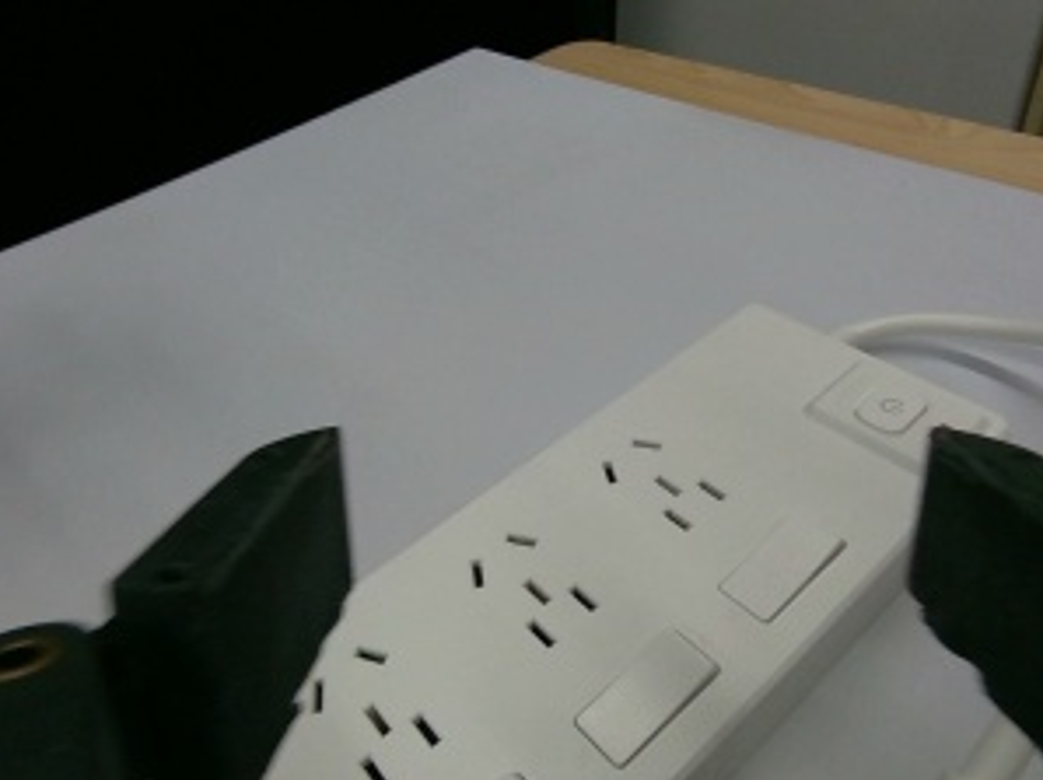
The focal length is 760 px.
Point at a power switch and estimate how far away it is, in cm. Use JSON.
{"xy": [649, 694], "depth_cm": 15.4}
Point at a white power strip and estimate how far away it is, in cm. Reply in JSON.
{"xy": [575, 652], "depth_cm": 16.3}
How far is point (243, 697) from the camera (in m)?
0.067
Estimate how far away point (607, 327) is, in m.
0.284
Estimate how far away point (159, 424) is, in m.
0.274
